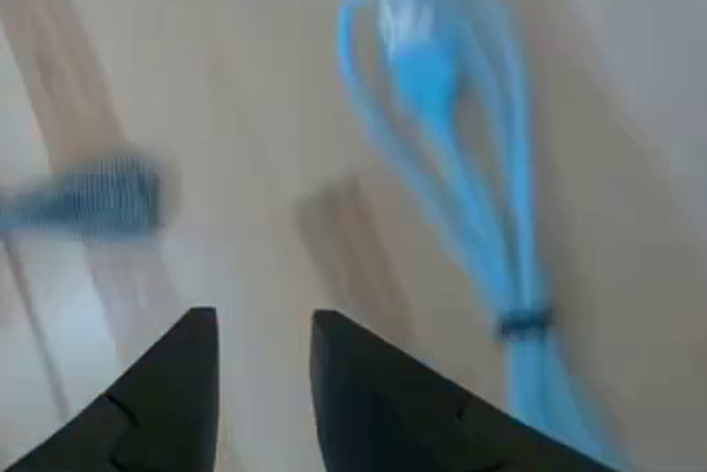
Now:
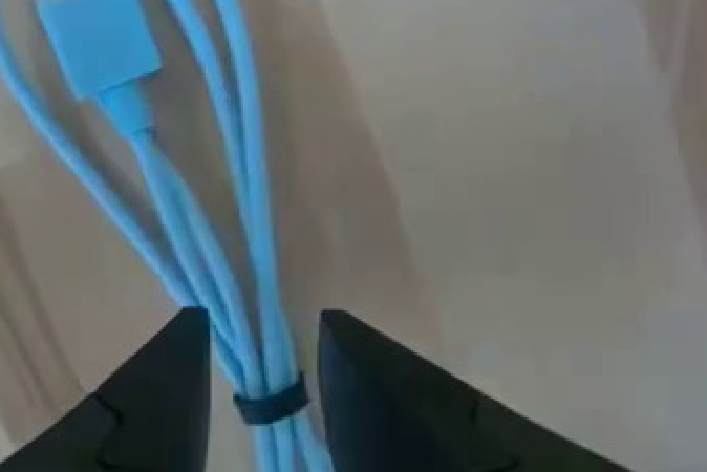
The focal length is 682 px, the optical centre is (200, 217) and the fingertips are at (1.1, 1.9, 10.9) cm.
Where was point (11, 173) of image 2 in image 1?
[369, 174]
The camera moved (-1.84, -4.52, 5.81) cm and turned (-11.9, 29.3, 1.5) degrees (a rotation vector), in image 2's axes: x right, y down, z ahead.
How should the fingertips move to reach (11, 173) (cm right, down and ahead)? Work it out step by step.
In image 1: (369, 174)
Lens distortion: small
With the camera's turn undone = (369, 174) rotated by (11.9, -29.3, -1.5) degrees = (7, 24)
Parallax in y = 24 - 173 = -149 px
Pixels from centre = 24 - 217 = -193 px
Depth = (focal length × move down - pixels from centre × move ahead) / parallax = (682 × (-4.52) - (-193) × 5.81) / (-149) = (-3082.64 - (-1121.33)) / (-149) = -1961.31 / (-149) = 13.2 cm
Right of the camera = (x - centre x) × depth / focal length = (11 - 200) × 13.2 / 682 = -3.7 cm
Down from the camera = (y - centre y) × depth / focal length = (173 - 217) × 13.2 / 682 = -0.9 cm
Offset = (right, down, depth) - fingertips = (-3.7, -0.9, 13.2) - (1.1, 1.9, 10.9) = (-4.8, -2.8, 2.3) cm
Between the fingers? no
